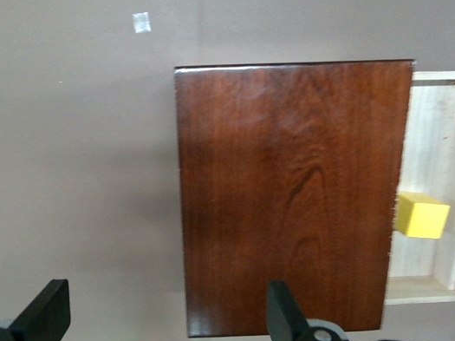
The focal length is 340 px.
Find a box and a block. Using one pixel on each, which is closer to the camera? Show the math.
Box: at (291, 193), depth ≈ 38.8 cm
Block: at (420, 215), depth ≈ 44.0 cm
Depths: 38.8 < 44.0
Closer: box
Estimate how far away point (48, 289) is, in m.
0.14
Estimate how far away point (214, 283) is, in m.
0.42
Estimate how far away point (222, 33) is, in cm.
54.2
